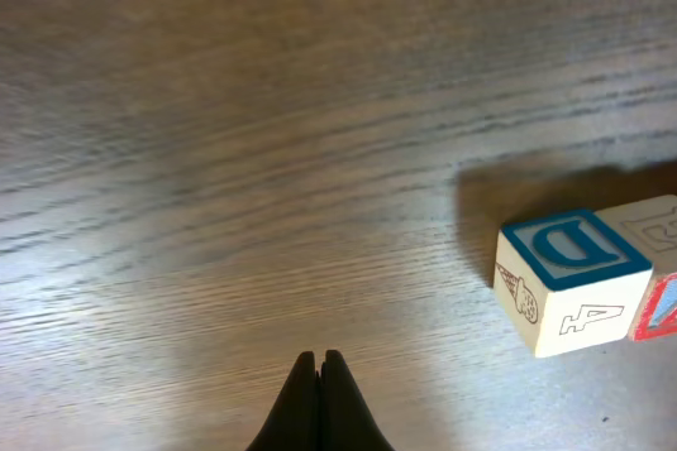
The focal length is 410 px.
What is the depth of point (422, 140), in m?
0.11
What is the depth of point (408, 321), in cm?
15.4
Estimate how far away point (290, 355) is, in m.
0.16
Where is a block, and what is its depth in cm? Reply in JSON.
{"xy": [571, 272], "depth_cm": 11.2}
